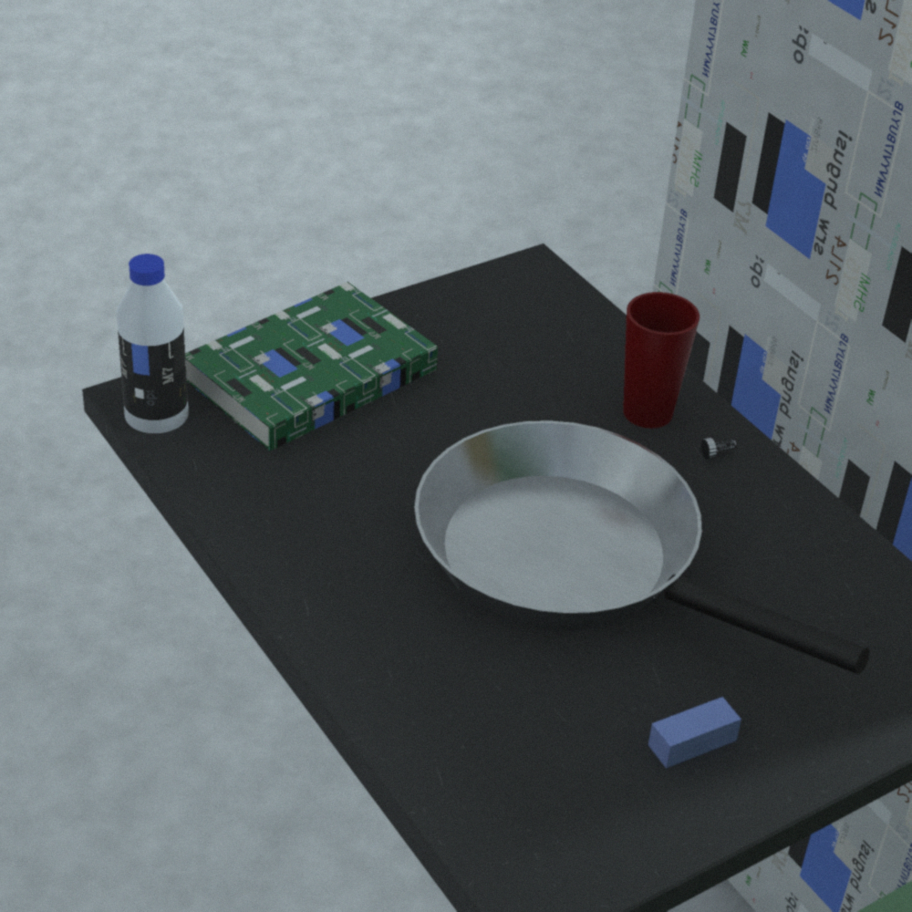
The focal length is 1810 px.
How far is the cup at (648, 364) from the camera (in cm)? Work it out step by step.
Real span ≈ 12.5 cm
Opposite edges: (633, 423), (668, 292)
Apparent span = sqrt((668 - 633)^2 + (423 - 292)^2) = 136 px
Distance = focal length * real span / apparent span = 1810 * 12.5 / 136 = 166.4 cm
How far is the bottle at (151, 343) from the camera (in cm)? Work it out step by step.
Real span ≈ 5.7 cm
Opposite edges: (119, 345), (184, 341)
Apparent span = sqrt((184 - 119)^2 + (345 - 341)^2) = 65 px
Distance = focal length * real span / apparent span = 1810 * 5.7 / 65 = 158.7 cm
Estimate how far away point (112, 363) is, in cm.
311.6
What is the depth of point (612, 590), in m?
1.504
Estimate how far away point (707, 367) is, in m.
2.027
